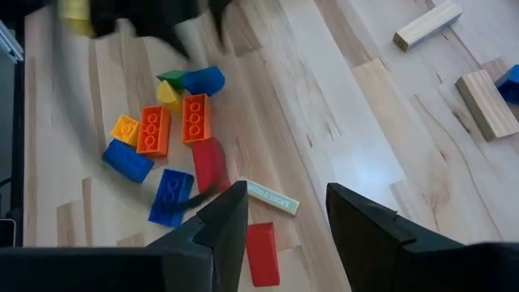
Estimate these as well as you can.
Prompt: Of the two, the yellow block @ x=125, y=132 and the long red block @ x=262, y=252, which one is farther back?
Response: The yellow block is more distant.

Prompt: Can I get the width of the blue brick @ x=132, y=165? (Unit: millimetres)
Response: About 32 mm, judging by the image.

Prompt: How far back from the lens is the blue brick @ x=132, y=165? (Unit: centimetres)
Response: Looks like 33.3 cm.

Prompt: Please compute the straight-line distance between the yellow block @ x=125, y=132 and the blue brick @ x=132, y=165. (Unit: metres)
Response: Somewhere around 0.050 m.

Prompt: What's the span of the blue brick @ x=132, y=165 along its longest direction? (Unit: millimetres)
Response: I'd put the blue brick @ x=132, y=165 at 64 mm.

